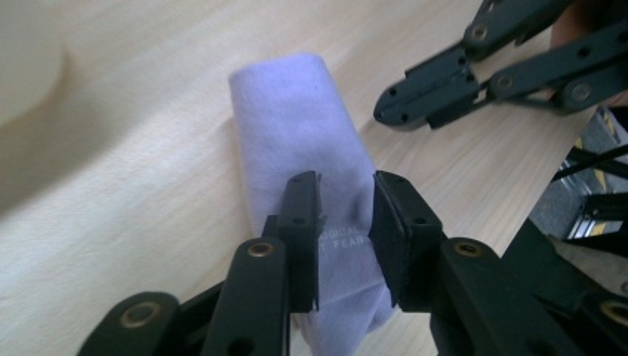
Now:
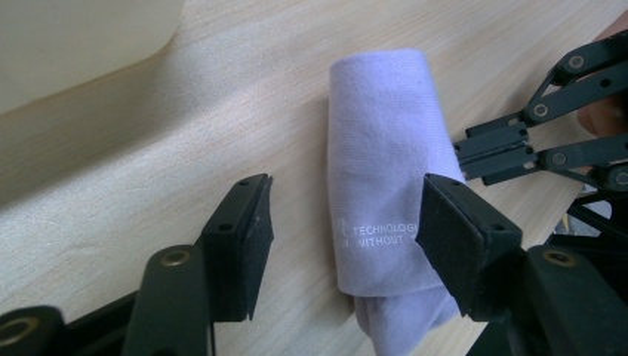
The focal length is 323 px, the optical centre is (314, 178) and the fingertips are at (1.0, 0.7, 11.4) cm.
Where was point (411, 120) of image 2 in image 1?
[313, 127]
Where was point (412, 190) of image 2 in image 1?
[329, 195]
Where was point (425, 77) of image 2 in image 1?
[322, 81]
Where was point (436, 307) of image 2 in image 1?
[370, 308]
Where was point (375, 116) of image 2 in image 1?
[275, 128]
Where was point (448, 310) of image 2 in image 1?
[384, 308]
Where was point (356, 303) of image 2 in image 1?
[297, 319]
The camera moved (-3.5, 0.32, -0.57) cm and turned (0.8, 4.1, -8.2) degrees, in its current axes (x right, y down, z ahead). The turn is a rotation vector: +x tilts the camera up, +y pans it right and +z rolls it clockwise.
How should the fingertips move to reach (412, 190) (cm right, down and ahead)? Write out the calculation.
Same point in image 1: (329, 195)
Lens distortion: small
Without the rotation = (329, 195) rotated by (-0.8, -4.1, 8.2) degrees = (303, 200)
Parallax in x = 303 - 412 = -109 px
Pixels from centre = 303 - 314 = -11 px
Depth = (focal length × move right - pixels from centre × move ahead) / parallax = (323 × (-3.5) - (-11) × (-0.57)) / (-109) = (-1130.5 - 6.27) / (-109) = -1136.77 / (-109) = 10.4 cm
Right of the camera = (x - centre x) × depth / focal length = (412 - 314) × 10.4 / 323 = 3.2 cm
Down from the camera = (y - centre y) × depth / focal length = (190 - 178) × 10.4 / 323 = 0.4 cm
Offset = (right, down, depth) - fingertips = (3.2, 0.4, 10.4) - (1.0, 0.7, 11.4) = (2.2, -0.3, -1.0) cm
Would the fingertips close on that exact spot? maybe
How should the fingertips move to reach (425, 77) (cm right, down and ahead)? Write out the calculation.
Same point in image 1: (322, 81)
Lens distortion: small
Without the rotation = (322, 81) rotated by (-0.8, -4.1, 8.2) degrees = (312, 86)
Parallax in x = 312 - 425 = -113 px
Pixels from centre = 312 - 314 = -2 px
Depth = (focal length × move right - pixels from centre × move ahead) / parallax = (323 × (-3.5) - (-2) × (-0.57)) / (-113) = (-1130.5 - 1.14) / (-113) = -1131.64 / (-113) = 10.0 cm
Right of the camera = (x - centre x) × depth / focal length = (425 - 314) × 10.0 / 323 = 3.4 cm
Down from the camera = (y - centre y) × depth / focal length = (77 - 178) × 10.0 / 323 = -3.1 cm
Offset = (right, down, depth) - fingertips = (3.4, -3.1, 10.0) - (1.0, 0.7, 11.4) = (2.4, -3.8, -1.4) cm
Would the fingertips close on that exact spot? no
